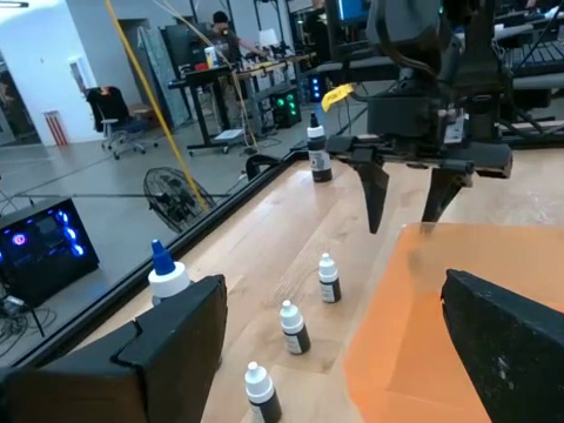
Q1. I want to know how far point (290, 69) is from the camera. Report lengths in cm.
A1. 467.6 centimetres.

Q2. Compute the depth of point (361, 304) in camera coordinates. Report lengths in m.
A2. 0.351 metres.

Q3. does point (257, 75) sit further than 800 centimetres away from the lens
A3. No.

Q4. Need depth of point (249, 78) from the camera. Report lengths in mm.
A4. 4423 millimetres.

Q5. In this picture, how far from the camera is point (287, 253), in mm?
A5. 467 millimetres.

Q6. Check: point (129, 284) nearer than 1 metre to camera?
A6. Yes.

